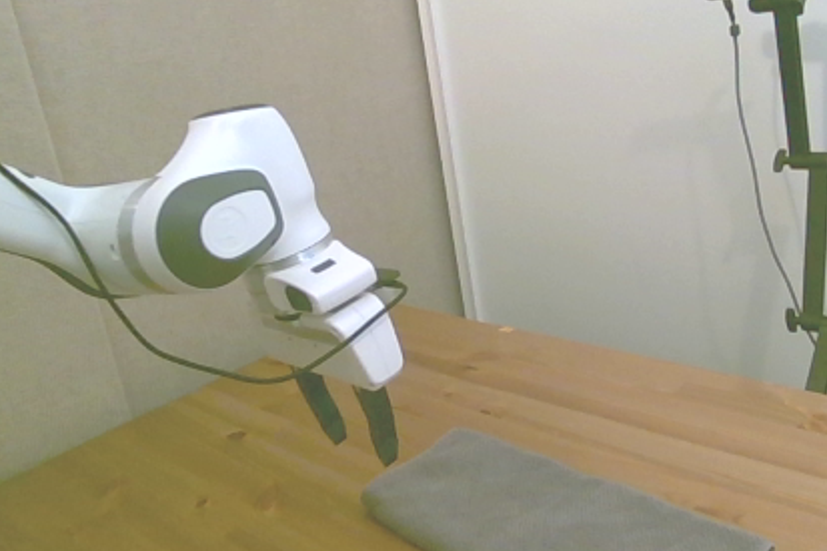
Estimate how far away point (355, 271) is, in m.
0.669
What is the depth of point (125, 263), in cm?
60.0
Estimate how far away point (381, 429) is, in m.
0.723
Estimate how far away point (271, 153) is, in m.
0.656
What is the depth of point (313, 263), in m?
0.681
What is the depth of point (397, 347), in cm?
67.8
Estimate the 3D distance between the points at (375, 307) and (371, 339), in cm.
2.7
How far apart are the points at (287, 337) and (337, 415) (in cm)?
10.7
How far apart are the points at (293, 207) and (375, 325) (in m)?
0.122
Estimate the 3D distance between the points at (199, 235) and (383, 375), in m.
0.192
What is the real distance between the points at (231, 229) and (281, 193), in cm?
7.0
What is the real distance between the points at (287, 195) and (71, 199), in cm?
16.7
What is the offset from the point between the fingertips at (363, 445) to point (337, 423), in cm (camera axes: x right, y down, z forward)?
-3.1, -1.5, 2.5
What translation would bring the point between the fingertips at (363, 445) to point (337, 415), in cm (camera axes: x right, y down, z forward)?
-3.0, -2.3, 2.5
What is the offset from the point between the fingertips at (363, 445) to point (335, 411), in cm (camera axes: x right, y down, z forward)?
-3.2, -2.7, 2.3
